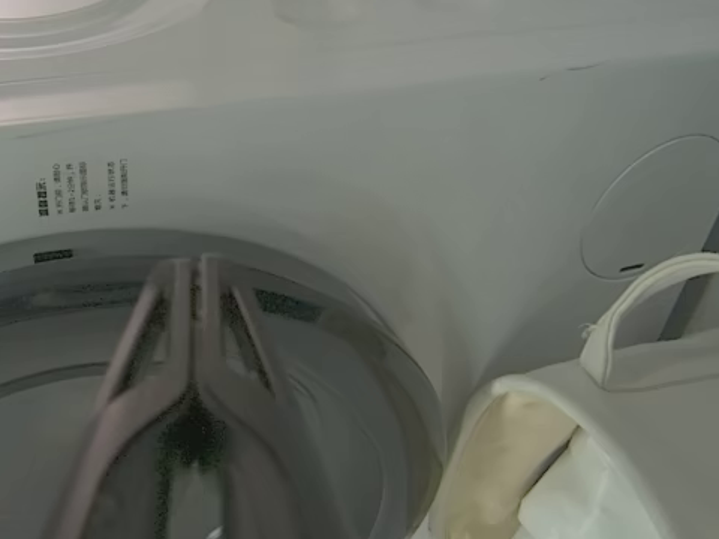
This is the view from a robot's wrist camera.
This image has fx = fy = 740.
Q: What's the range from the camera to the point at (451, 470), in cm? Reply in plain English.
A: Seen from the camera, the point at (451, 470) lies at a depth of 60.4 centimetres.
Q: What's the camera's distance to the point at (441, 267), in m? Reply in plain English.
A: The depth of the point at (441, 267) is 0.489 metres.
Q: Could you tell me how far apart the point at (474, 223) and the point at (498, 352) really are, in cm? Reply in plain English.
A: A straight line from the point at (474, 223) to the point at (498, 352) would be 12.5 centimetres long.
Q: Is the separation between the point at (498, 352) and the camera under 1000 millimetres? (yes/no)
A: yes
